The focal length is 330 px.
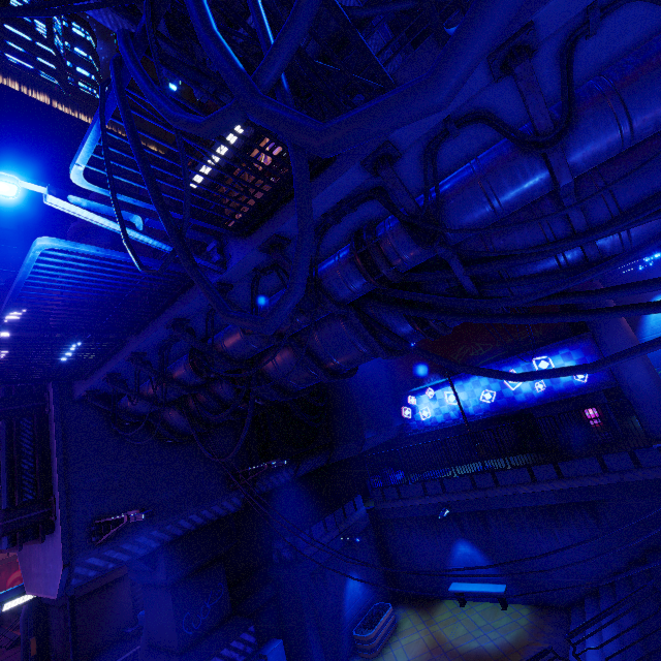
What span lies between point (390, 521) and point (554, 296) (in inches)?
671

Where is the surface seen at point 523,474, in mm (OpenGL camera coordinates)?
(8214, -6144, -14094)

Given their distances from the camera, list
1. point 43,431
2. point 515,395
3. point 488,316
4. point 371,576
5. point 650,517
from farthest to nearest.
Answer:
point 515,395 > point 371,576 > point 650,517 > point 43,431 > point 488,316

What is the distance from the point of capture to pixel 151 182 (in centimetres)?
208

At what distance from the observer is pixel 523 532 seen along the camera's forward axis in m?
14.0

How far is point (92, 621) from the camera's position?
22.2 meters

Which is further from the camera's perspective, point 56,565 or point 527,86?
point 56,565

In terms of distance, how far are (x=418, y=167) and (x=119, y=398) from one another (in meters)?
11.0

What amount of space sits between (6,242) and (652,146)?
92.1 m

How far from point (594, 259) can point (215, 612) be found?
14.8 m

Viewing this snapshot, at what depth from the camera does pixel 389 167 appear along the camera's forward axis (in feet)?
12.6

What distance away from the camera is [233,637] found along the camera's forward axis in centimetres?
1117

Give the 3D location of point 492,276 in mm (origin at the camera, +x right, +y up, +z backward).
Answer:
(2480, 832, -5070)

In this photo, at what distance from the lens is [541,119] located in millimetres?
3340

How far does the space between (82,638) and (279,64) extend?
33.3m

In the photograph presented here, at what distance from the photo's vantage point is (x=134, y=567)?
11.3 m

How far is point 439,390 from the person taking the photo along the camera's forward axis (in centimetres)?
2275

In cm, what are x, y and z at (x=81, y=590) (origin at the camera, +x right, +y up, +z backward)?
(-1671, -1740, -2214)

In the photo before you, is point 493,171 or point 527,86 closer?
point 527,86

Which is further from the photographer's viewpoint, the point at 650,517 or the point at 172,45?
the point at 650,517

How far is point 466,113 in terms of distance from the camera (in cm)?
382

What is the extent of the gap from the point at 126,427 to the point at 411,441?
1955 centimetres

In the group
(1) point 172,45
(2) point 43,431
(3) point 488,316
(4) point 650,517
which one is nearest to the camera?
(1) point 172,45
